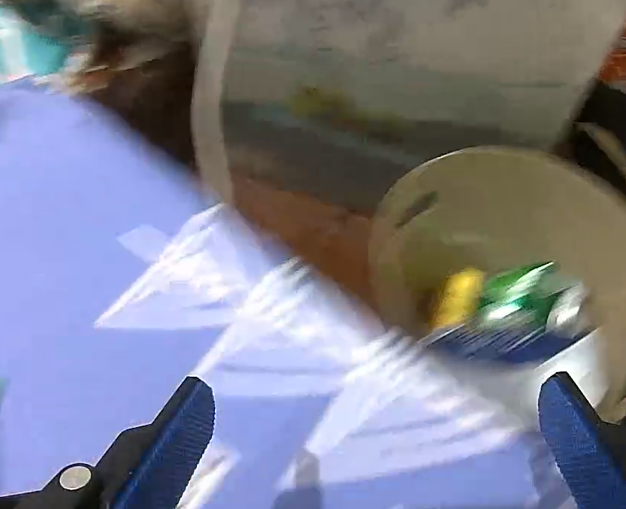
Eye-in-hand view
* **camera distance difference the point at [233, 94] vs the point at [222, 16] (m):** 0.081
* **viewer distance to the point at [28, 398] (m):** 0.188
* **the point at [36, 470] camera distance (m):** 0.165
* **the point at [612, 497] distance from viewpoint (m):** 0.063
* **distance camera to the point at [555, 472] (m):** 0.160
